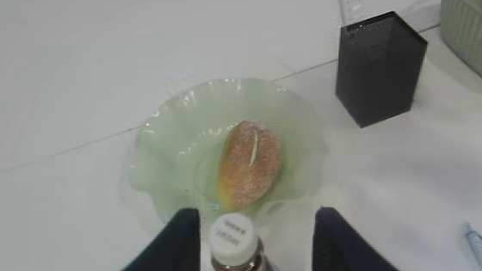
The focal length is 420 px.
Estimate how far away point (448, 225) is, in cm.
43.8
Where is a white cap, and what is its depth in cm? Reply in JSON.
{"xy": [233, 237], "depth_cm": 27.6}
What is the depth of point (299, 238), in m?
0.45
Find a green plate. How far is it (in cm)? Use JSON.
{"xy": [180, 141], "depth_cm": 53.2}
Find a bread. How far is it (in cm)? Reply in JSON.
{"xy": [250, 158], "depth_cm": 44.8}
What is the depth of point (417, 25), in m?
0.66
